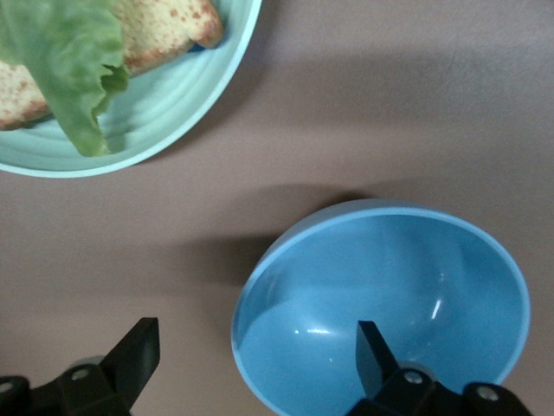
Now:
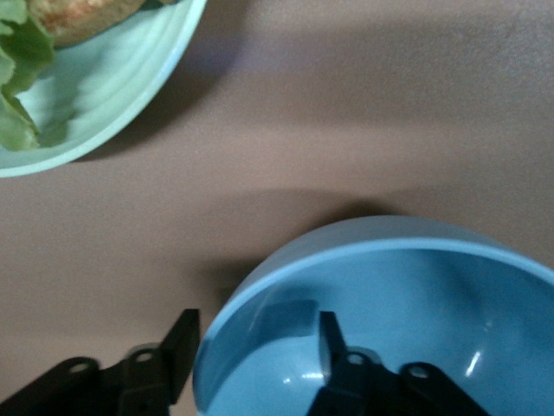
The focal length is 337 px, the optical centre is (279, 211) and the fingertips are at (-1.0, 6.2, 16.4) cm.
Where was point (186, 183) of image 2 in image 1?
[213, 181]
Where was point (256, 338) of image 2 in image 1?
[272, 298]
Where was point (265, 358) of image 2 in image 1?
[278, 314]
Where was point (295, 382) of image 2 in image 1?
[302, 333]
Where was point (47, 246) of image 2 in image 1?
[92, 237]
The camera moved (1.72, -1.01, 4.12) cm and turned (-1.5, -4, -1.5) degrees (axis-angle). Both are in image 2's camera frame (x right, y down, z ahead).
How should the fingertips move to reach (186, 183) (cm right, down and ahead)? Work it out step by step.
Same point in image 1: (213, 181)
Lens distortion: small
With the camera's turn undone = (213, 181) rotated by (1.5, 4, 1.5) degrees = (238, 171)
Disparity in x = 238 - 186 = 52 px
Pixels from centre = 238 - 279 = -41 px
Depth = (focal length × move right - pixels from centre × move ahead) / disparity = (337 × 1.72 - (-41) × 4.12) / 52 = (579.64 - (-168.92)) / 52 = 748.56 / 52 = 14.4 cm
Right of the camera = (x - centre x) × depth / focal length = (186 - 279) × 14.4 / 337 = -4.0 cm
Down from the camera = (y - centre y) × depth / focal length = (183 - 211) × 14.4 / 337 = -1.2 cm
From the fingertips = (right, down, depth) - fingertips = (-4.0, -1.2, 14.4) - (-1.0, 6.2, 16.4) = (-3.0, -7.4, -2.0) cm
If I closed now, would that point be between the fingertips? no
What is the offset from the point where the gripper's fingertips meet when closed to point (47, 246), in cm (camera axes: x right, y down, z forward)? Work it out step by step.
Same point in image 1: (92, 237)
Lens distortion: small
With the camera's turn undone = (92, 237) rotated by (1.5, 4, 1.5) degrees = (121, 223)
Disparity in x = 121 - 47 = 74 px
Pixels from centre = 121 - 279 = -158 px
Depth = (focal length × move right - pixels from centre × move ahead) / disparity = (337 × 1.72 - (-158) × 4.12) / 74 = (579.64 - (-650.96)) / 74 = 1230.6 / 74 = 16.6 cm
Right of the camera ≈ -11.6 cm
Down from the camera ≈ 1.7 cm
From the fingertips = (right, down, depth) - fingertips = (-11.6, 1.7, 16.6) - (-1.0, 6.2, 16.4) = (-10.6, -4.5, 0.2) cm
If I closed now, would that point be between the fingertips? no
